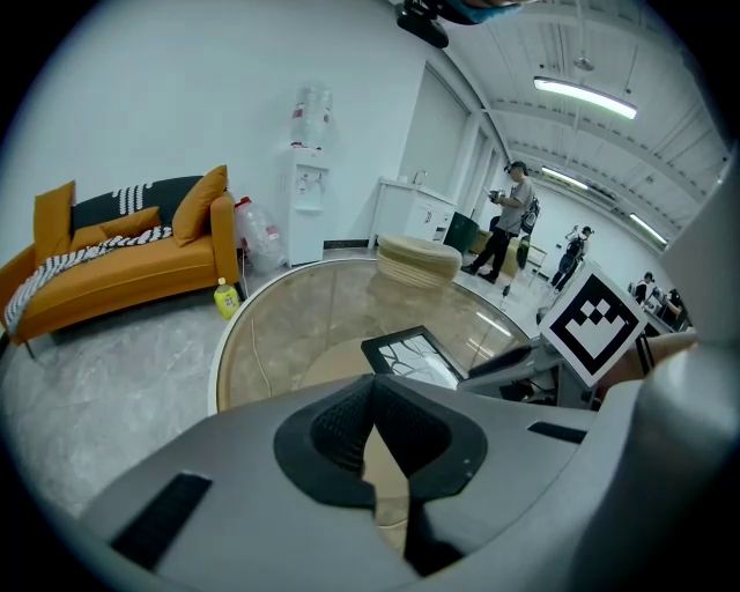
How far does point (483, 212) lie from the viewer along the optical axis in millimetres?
3774

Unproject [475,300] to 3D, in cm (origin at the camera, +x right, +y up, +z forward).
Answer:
(31.4, -2.6, 48.6)

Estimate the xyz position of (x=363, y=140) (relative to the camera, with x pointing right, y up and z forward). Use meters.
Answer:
(-0.085, 1.393, 1.302)

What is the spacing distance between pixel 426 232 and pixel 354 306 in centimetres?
173.7

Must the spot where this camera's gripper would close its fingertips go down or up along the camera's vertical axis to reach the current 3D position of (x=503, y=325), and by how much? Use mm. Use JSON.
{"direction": "down", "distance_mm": 43}

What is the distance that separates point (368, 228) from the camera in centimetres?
194.6

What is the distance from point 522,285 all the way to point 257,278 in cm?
371.1

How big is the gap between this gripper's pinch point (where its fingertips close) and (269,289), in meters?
0.27

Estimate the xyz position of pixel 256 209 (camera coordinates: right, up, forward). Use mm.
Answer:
(-773, 542, 963)

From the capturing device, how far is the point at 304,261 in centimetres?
133.6

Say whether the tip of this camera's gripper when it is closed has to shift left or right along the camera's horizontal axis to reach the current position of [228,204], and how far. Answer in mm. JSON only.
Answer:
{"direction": "left", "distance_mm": 613}

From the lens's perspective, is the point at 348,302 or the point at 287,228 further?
the point at 287,228

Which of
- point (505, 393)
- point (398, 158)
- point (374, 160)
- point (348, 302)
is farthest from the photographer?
point (398, 158)

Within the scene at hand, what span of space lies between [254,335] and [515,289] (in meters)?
3.03

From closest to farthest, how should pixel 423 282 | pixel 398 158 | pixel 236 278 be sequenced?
1. pixel 423 282
2. pixel 236 278
3. pixel 398 158

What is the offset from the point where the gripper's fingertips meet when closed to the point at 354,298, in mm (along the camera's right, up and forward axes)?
(-61, 32, 386)

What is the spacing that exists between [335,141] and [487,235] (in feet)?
10.49

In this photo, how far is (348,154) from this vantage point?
1308 mm

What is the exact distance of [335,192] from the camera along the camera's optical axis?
1.46 m

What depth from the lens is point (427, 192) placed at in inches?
59.27

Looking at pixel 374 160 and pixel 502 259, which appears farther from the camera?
pixel 502 259

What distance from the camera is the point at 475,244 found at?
10.645 feet

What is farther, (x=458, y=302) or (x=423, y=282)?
(x=458, y=302)

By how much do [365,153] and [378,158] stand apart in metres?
0.17

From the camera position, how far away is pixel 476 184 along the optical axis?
10.435 feet

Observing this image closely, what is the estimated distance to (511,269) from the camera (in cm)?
276.9

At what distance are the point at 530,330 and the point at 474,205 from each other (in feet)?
11.26
